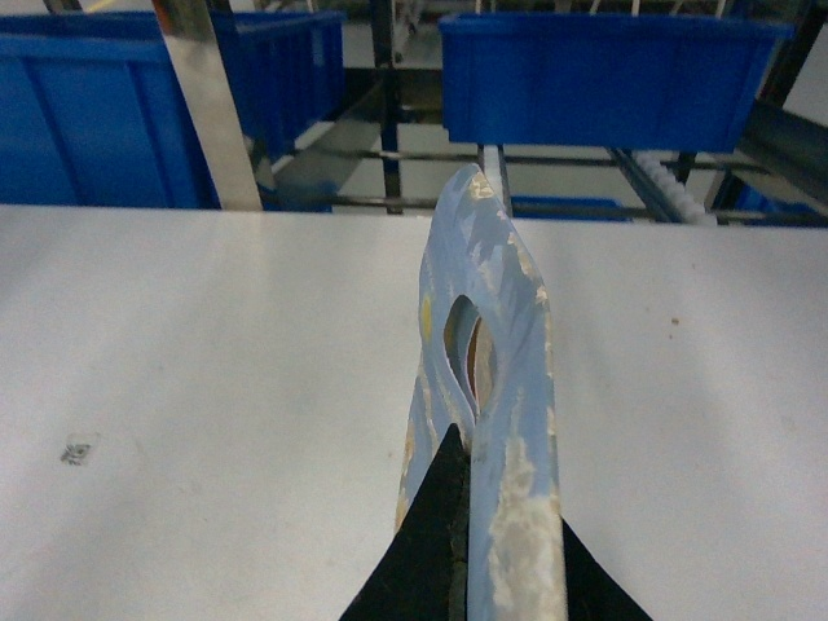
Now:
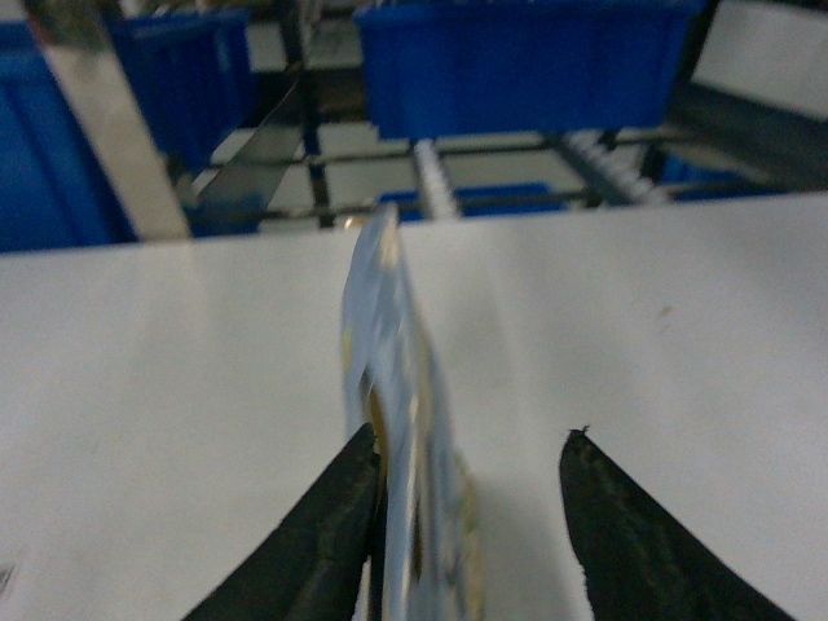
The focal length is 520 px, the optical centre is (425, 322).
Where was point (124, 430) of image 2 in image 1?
[186, 359]
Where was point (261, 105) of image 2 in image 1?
[347, 100]
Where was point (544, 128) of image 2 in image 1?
[611, 144]
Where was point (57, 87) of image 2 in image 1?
[172, 72]
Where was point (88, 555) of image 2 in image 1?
[146, 450]
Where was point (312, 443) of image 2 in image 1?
[335, 391]
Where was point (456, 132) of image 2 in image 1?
[523, 140]
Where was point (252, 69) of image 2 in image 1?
[344, 66]
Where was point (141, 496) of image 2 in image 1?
[192, 412]
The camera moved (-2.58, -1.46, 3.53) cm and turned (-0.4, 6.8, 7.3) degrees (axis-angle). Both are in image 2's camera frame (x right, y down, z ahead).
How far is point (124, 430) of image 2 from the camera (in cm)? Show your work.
In image 1: (186, 359)
Lens distortion: small
Corrected for the turn = (186, 359) rotated by (0.4, -6.8, -7.3) degrees = (114, 394)
Parallax in y = 394 - 430 = -36 px
Pixels from centre = 394 - 322 = 72 px
Depth = (focal length · move down - pixels from centre · move ahead) / parallax = (520 · (-1.46) - 72 · 3.53) / (-36) = (-759.2 - 254.16) / (-36) = -1013.36 / (-36) = 28.1 cm
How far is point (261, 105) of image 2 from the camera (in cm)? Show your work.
In image 1: (347, 100)
Lens distortion: small
Corrected for the turn = (347, 100) rotated by (0.4, -6.8, -7.3) degrees = (253, 105)
Parallax in x = 253 - 261 = -8 px, too small to triangulate
Estimated depth ≈ 99.8 cm
